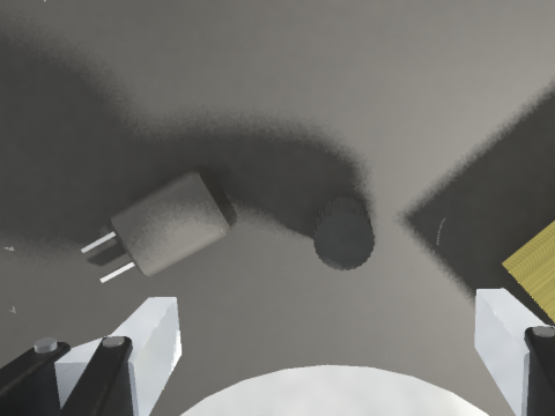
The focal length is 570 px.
- The cap at pixel column 343, row 234 — depth?
- 185 millimeters.
- What is the distance between the camera and the plug at pixel column 171, row 222?
- 196 millimeters.
- Checking: how far is pixel column 528, row 23 from my camera right now?
- 190 millimeters.
- Guess how far pixel column 319, row 29 is from the lens.
- 197 millimeters.
- Please tell me the depth of pixel column 212, row 250 as seen from the camera.
- 218 millimeters.
- Along the viewing direction, how far away is pixel column 211, row 239?
- 196 millimeters.
- Camera-to-pixel column 289, row 350 range?
- 224 millimeters.
- Taking depth into account, what's the distance between the cap at pixel column 343, row 234 and the plug at pixel column 171, row 222?
- 59 millimeters.
